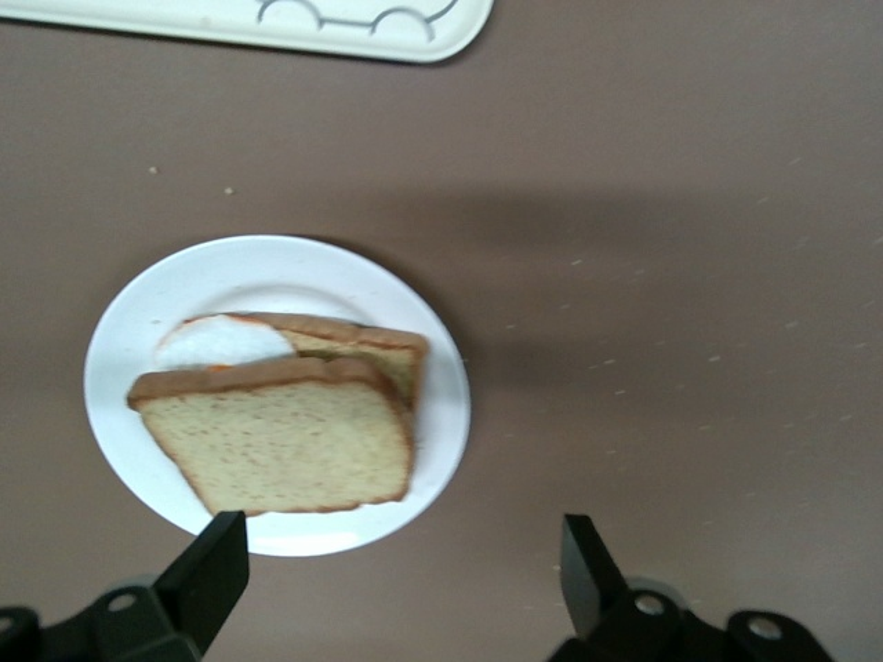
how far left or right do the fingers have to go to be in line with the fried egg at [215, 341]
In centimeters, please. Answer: About 12 cm left.
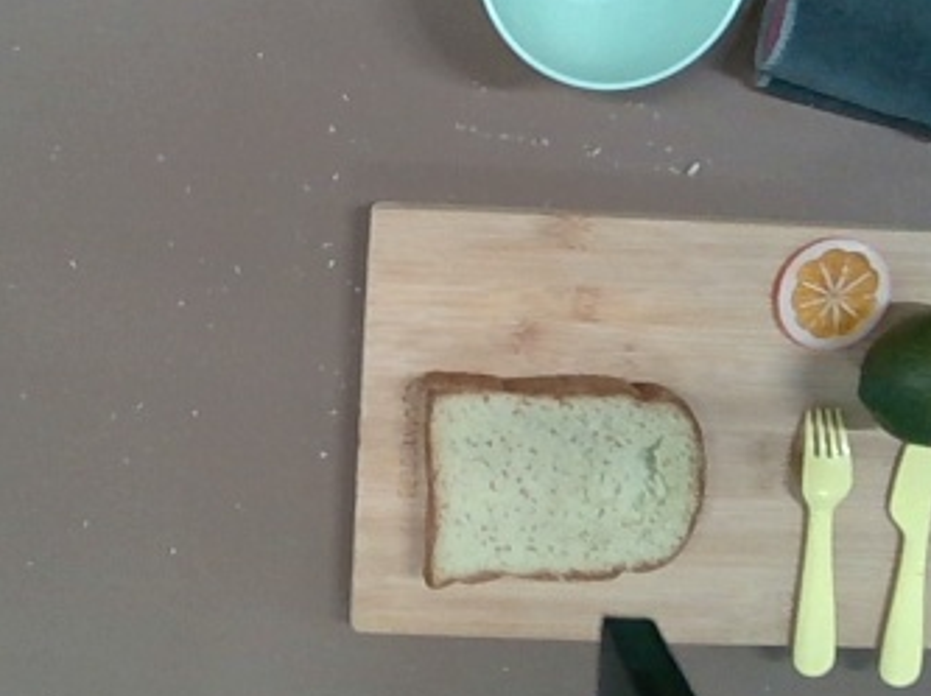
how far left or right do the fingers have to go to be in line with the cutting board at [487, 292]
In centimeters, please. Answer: About 8 cm right.
